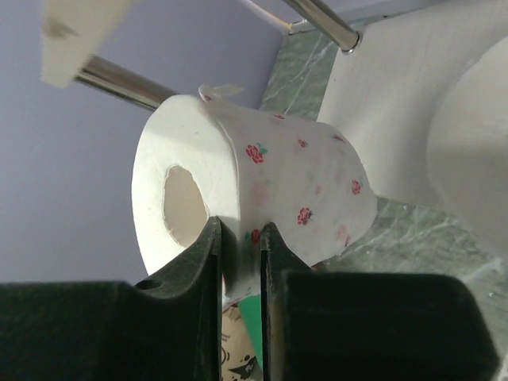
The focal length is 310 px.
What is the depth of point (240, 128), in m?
0.141
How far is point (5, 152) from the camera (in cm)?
46.2
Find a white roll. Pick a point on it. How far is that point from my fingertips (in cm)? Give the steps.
Where the fingertips would meet: at (253, 223), depth ≈ 14.9 cm
White roll: at (244, 166), depth ≈ 12.9 cm
Forward = object depth - fingertip depth = 12.9 - 14.9 = -2.0 cm
Right of the fingertips ≈ -0.3 cm
Down from the fingertips ≈ -2.6 cm
Straight-line distance = √(forward² + right² + down²) = √((-2.0)² + (-0.3)² + (-2.6)²) = 3.3 cm
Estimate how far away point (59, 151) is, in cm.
49.8
